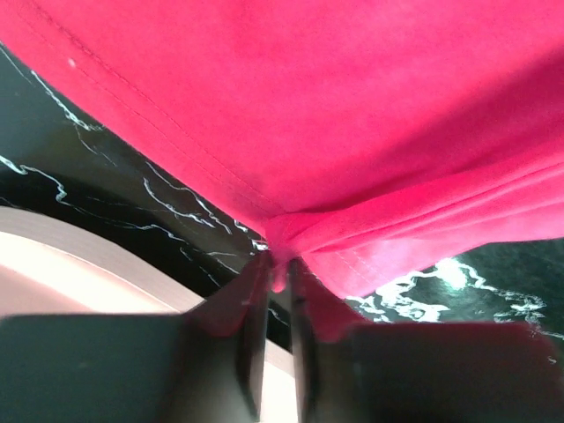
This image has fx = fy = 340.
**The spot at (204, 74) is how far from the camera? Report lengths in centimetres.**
I'd say 10.7 centimetres.

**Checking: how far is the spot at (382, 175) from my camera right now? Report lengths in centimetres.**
12.5 centimetres.

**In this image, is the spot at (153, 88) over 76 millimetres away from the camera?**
Yep

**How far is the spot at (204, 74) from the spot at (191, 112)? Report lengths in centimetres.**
Close to 1.5 centimetres.

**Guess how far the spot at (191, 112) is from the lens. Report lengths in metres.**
Roughly 0.117 metres.

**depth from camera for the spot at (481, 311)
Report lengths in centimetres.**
19.0 centimetres from the camera.

